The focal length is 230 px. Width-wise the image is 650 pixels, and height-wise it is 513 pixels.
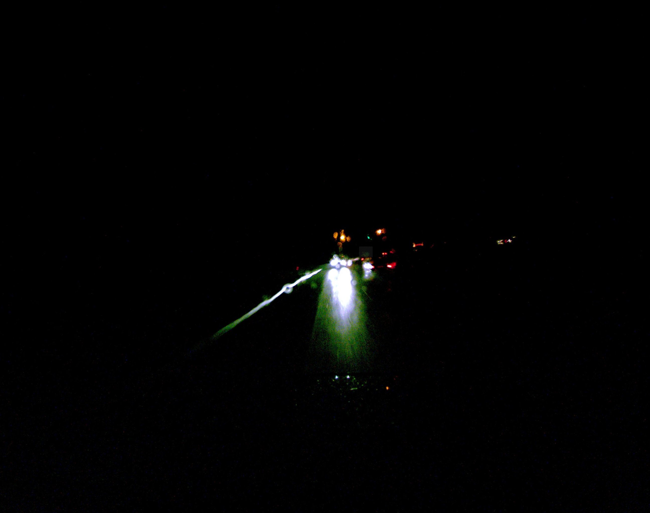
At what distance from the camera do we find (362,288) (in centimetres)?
1108

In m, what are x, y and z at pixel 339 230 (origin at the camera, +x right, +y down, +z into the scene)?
(4.55, -9.91, 79.55)

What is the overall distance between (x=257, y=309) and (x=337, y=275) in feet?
39.5

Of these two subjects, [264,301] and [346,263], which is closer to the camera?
[264,301]

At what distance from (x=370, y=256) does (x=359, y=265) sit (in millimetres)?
11025

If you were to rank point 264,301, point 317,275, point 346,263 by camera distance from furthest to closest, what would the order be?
point 346,263 → point 317,275 → point 264,301

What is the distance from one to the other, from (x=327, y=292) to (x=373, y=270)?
6763mm

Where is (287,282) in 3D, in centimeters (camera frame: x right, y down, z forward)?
(-245, 147, 1453)

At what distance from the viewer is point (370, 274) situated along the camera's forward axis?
17.3 meters

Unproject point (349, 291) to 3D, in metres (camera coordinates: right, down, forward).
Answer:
(1.07, 1.48, 10.43)

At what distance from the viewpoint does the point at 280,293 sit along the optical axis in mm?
10196

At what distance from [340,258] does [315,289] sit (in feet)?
70.1

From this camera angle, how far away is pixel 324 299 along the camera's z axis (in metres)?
9.24

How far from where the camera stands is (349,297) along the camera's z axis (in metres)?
8.85

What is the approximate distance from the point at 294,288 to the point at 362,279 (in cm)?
519

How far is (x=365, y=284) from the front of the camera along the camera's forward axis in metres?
12.7

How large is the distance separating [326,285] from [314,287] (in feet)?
2.32

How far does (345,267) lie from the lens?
31.2 m

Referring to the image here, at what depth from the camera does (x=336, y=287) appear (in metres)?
11.8

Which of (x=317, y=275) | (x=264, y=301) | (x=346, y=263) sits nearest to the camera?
(x=264, y=301)

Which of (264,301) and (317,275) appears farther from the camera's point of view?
(317,275)

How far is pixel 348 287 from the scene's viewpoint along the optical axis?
1176 centimetres
